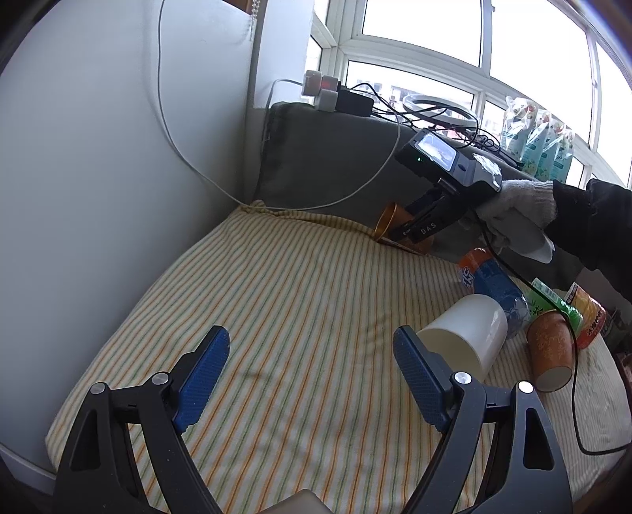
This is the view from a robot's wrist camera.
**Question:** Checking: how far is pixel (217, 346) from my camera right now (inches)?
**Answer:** 3.9 inches

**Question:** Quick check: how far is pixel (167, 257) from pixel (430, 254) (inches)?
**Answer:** 17.0 inches

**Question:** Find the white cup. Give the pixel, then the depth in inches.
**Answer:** (466, 336), 5.4 inches

